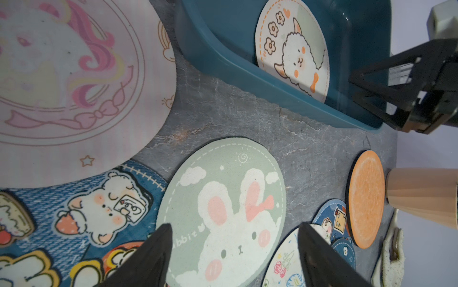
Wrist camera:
* **camera depth of the bunny coaster at (223, 206) (centimetres):** 19.0
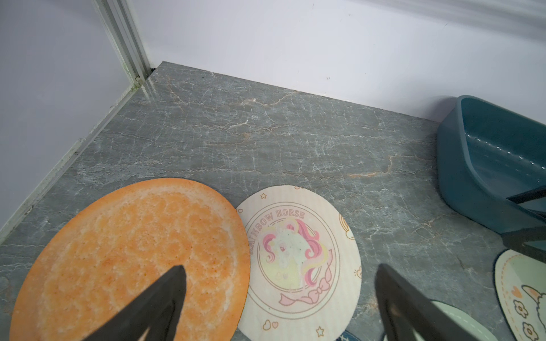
* **camera depth of the pink unicorn coaster at (306, 270) (centimetres):** 23.1
